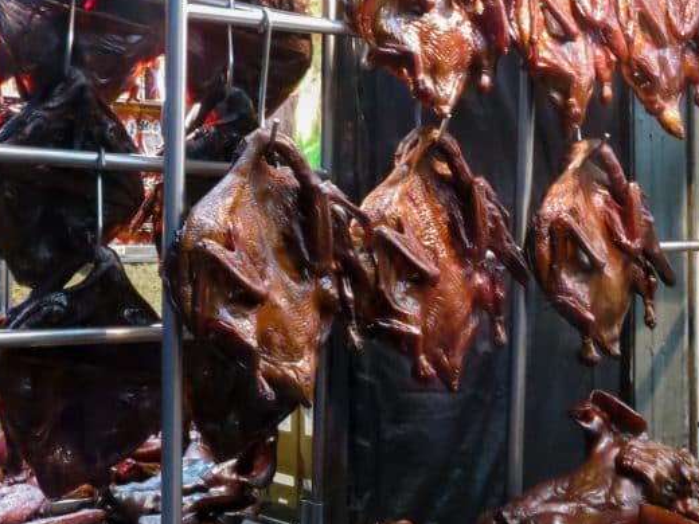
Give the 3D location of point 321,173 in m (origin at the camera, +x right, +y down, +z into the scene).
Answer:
(-0.06, -0.18, 2.11)

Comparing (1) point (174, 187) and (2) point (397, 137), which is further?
(2) point (397, 137)

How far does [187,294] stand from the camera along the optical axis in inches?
63.5

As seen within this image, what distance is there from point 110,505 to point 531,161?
124cm

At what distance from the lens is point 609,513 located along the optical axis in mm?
2049

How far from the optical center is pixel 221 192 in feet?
5.57

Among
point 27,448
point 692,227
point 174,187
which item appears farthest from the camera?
point 692,227

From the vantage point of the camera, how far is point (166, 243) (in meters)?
1.69

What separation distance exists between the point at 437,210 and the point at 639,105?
112 cm

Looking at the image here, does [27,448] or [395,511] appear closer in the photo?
[27,448]

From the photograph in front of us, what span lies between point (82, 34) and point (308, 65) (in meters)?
0.50

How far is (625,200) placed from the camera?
7.90ft

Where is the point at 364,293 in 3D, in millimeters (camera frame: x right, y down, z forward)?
(27, 57, 1947)

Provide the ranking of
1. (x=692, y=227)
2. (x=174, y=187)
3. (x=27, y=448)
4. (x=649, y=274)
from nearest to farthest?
(x=174, y=187)
(x=27, y=448)
(x=649, y=274)
(x=692, y=227)

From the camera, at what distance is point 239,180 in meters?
1.73

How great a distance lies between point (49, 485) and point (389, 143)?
1.11m

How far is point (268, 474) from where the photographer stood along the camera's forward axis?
8.07 ft

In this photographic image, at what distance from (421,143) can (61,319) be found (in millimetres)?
789

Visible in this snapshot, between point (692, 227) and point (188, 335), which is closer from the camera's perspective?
point (188, 335)

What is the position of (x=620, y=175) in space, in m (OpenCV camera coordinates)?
(0.61, -0.20, 2.41)

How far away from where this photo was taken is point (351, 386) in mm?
2485

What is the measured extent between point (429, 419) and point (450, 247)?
2.05ft

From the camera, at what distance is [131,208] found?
7.30 ft
